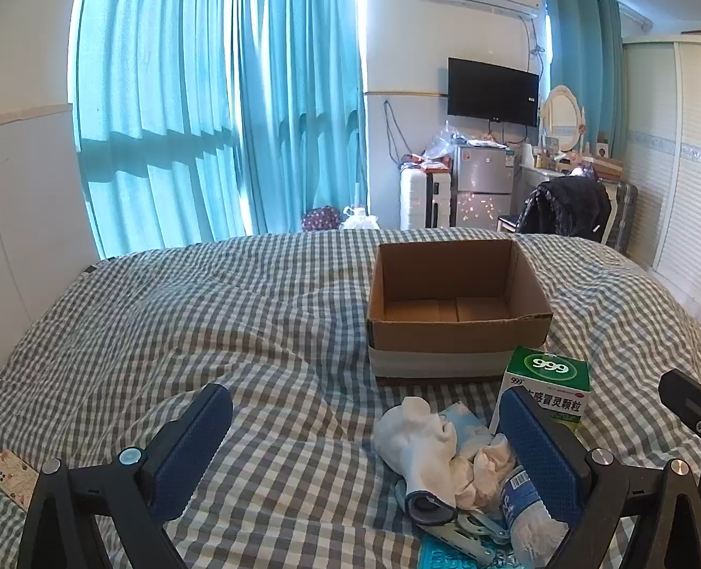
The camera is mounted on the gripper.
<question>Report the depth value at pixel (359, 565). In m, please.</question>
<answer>0.166</answer>
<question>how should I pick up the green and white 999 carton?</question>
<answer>Grip opposite sides lightly, don't crush it</answer>
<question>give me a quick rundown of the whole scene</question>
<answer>It's a bedroom seen from over a bed with a checked cover, with an open cardboard box and a small pile of items on it, including a green and white 999 box. Behind the bed are teal curtains, a wall-mounted TV, a small fridge, a white suitcase and a dressing table with a mirror. Open gripper jaws with blue pads show in the foreground.</answer>
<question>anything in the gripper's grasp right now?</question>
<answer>No, the blue-padded jaws are open with nothing gripped between them.</answer>
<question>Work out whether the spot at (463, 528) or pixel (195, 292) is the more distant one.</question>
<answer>pixel (195, 292)</answer>
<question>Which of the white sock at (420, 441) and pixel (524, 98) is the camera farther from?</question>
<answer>pixel (524, 98)</answer>
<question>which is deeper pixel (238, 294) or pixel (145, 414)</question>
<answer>pixel (238, 294)</answer>
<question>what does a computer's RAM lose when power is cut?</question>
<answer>Its stored data, since it's volatile</answer>
